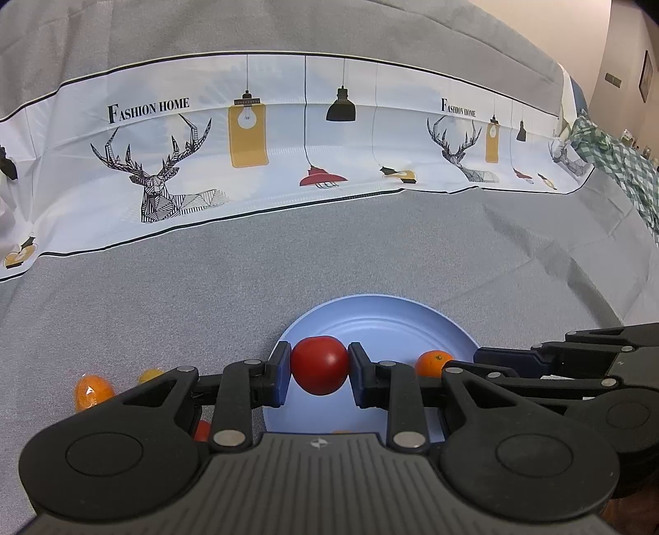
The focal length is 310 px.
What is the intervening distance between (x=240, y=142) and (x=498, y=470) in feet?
1.63

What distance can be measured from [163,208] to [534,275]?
53.9 centimetres

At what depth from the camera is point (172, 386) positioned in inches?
3.29

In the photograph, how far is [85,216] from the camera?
325mm

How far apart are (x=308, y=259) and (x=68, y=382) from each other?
276mm

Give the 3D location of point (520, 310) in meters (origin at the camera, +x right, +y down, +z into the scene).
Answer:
(0.250, 0.044, 0.327)

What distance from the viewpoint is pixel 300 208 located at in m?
0.40

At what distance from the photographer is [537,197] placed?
0.61 m

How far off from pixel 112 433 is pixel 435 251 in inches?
15.26

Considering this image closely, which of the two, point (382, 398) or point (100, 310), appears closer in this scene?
point (382, 398)

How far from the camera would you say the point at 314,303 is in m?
0.30

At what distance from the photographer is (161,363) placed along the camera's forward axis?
0.729 ft

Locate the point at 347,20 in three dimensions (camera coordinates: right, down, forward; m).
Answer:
(0.043, -0.430, 0.384)

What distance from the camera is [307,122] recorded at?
470mm

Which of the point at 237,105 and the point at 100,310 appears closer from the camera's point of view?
the point at 100,310

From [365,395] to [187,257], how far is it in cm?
27.1

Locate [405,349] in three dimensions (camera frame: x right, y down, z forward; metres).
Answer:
(0.074, 0.066, 0.262)

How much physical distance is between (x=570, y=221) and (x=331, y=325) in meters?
0.69

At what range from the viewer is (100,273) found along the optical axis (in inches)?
10.69

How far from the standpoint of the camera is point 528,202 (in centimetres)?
57.0

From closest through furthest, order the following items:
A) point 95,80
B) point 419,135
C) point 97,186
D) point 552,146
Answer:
point 95,80
point 97,186
point 419,135
point 552,146

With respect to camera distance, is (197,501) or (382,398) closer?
(197,501)

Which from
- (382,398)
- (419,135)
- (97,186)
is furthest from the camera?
(419,135)
